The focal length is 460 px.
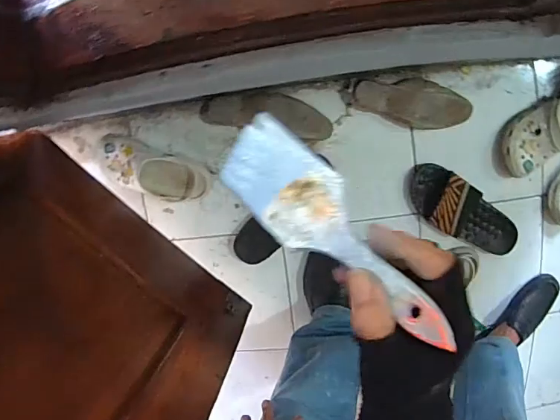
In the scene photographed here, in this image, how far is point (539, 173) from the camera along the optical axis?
908 mm

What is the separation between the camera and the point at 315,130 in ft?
2.98

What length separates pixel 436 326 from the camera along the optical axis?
25.9 cm

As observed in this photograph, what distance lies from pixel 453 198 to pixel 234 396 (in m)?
0.72

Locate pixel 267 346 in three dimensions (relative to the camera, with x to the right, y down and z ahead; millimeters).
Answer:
(-25, 334, 1090)

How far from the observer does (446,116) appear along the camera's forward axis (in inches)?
34.22

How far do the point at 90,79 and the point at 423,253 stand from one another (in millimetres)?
282

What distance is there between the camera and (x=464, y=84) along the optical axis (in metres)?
0.89

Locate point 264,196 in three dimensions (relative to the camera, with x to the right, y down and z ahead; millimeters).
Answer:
(-11, -10, 331)

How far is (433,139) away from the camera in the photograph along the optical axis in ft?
3.00

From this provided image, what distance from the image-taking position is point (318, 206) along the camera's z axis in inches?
12.06

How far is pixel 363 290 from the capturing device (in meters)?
0.27

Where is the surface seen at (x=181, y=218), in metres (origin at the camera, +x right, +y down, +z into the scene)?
(-0.220, 0.020, 1.014)

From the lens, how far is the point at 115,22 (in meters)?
0.30
